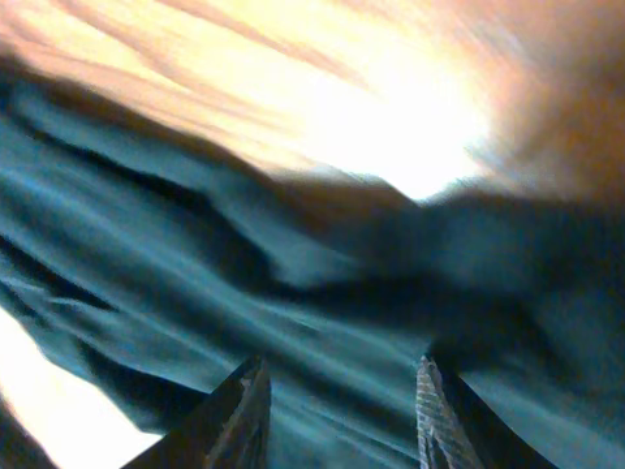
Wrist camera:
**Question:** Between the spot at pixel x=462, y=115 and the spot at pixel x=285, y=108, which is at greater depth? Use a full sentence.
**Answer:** Between the spot at pixel x=462, y=115 and the spot at pixel x=285, y=108, the greater distance from the camera belongs to the spot at pixel x=285, y=108.

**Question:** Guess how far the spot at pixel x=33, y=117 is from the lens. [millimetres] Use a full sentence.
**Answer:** The spot at pixel x=33, y=117 lies at roughly 180 mm from the camera.

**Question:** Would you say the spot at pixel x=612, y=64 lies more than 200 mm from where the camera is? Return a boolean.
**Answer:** false

